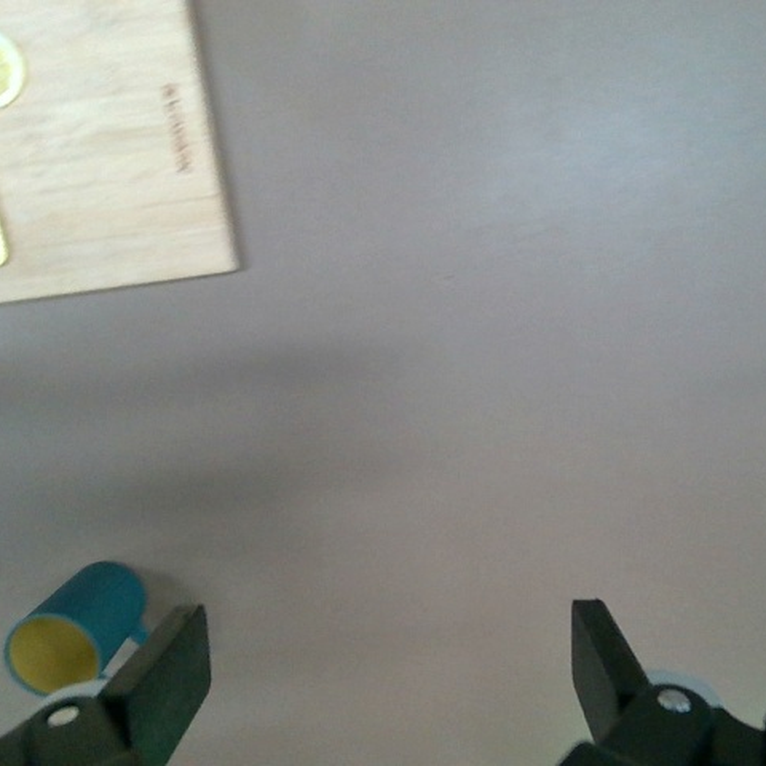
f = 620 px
Prompt: Which direction, right or left, would you tug the cup to get it nearer the middle of the image?
Response: Right.

Prompt: If this photo were flipped top-to-bottom, on which side would the cup appear, right or left?
Response: Left.

